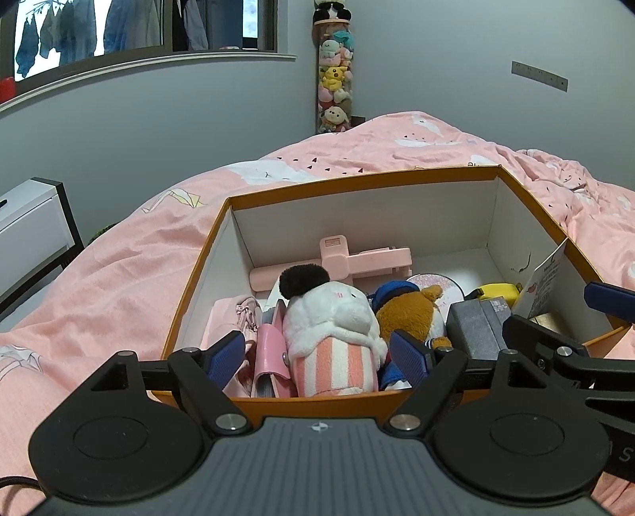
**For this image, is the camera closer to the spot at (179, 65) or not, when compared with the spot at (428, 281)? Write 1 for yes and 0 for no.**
0

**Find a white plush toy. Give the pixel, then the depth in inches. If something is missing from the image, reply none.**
(338, 317), 7.9 inches

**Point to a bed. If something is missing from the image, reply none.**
(119, 278)

